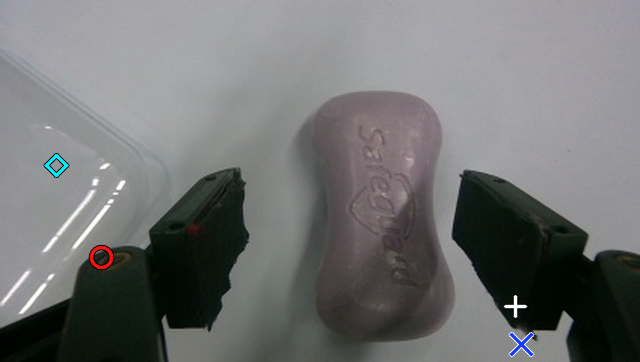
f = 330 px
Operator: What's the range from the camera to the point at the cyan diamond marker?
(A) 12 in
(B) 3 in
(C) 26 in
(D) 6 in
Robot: (D)
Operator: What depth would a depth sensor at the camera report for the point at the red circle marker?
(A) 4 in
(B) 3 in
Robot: (B)
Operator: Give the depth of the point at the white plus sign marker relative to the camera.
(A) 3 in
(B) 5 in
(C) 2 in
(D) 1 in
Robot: (A)
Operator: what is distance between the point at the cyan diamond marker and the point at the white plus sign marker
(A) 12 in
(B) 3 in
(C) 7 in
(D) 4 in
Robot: (C)
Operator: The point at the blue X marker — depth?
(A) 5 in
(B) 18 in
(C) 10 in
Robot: (A)
